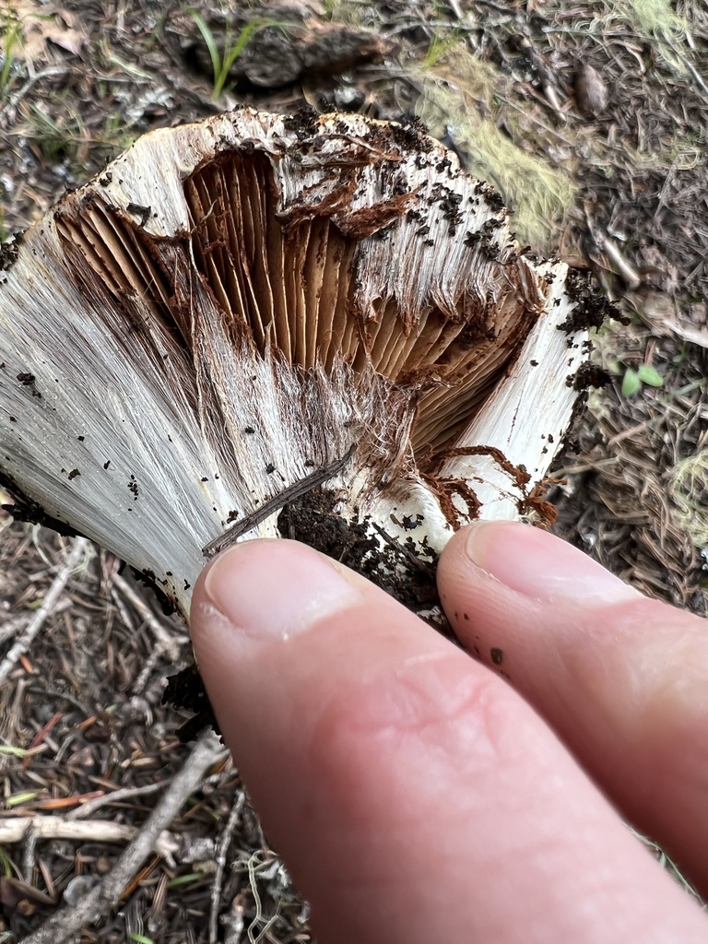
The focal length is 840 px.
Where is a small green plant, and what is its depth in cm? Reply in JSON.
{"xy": [230, 46], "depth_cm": 25.7}
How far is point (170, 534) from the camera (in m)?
0.14
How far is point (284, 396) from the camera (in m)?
0.14
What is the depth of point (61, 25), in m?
0.25
